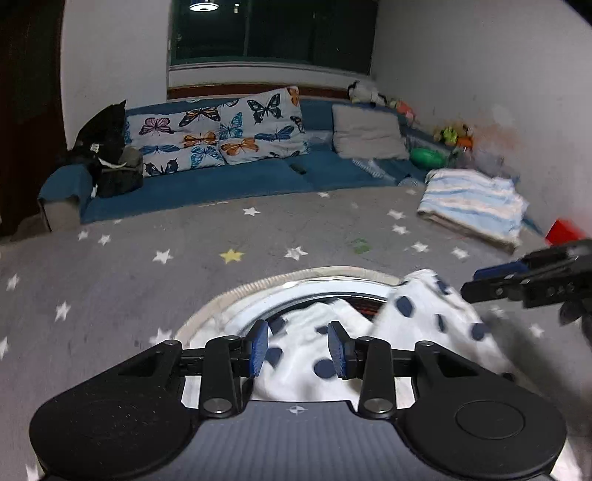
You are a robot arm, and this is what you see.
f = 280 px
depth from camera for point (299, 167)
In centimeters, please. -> Approximately 153.7cm
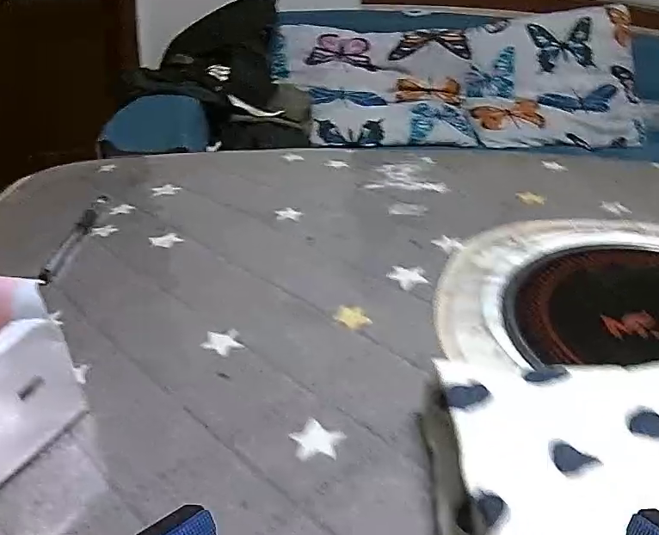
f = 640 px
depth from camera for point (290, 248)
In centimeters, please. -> Approximately 45.7cm
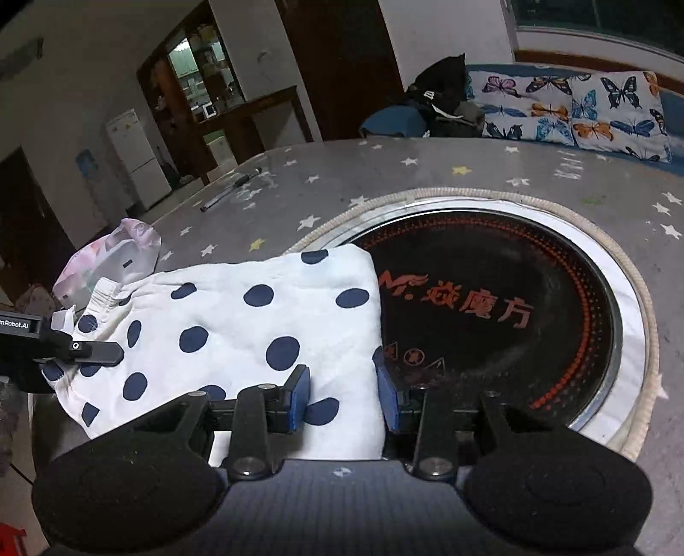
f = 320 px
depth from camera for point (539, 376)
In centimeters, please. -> Approximately 14.3cm
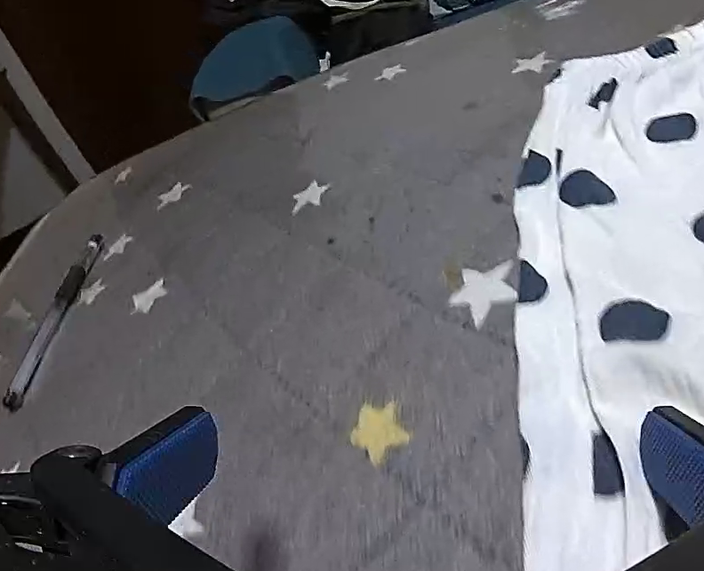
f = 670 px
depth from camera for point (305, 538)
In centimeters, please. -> Approximately 17.3cm
